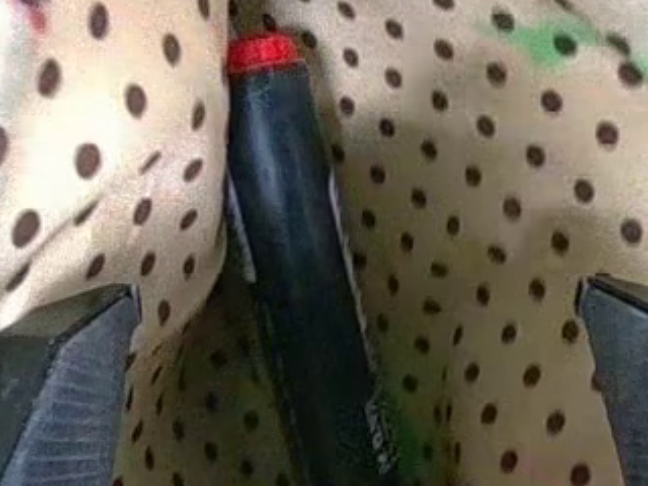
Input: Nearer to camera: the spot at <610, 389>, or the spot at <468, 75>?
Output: Of the spot at <610, 389> and the spot at <468, 75>, the one in front from the camera's view is the spot at <610, 389>.
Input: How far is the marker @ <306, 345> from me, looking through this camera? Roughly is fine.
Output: The marker @ <306, 345> lies at roughly 0.15 m from the camera.
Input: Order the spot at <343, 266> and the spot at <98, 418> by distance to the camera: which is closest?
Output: Of the spot at <98, 418> and the spot at <343, 266>, the one nearer the lens is the spot at <98, 418>.
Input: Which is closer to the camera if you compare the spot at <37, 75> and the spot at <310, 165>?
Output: When the spot at <37, 75> and the spot at <310, 165> are compared by distance to the camera, the closer is the spot at <37, 75>.
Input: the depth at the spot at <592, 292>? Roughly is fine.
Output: The spot at <592, 292> has a depth from the camera of 0.10 m.
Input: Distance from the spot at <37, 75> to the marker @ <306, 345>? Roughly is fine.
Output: Measured point to point, the marker @ <306, 345> and the spot at <37, 75> are 0.08 m apart.
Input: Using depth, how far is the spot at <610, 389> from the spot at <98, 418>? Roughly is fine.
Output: The actual distance between the spot at <610, 389> and the spot at <98, 418> is close to 0.06 m.
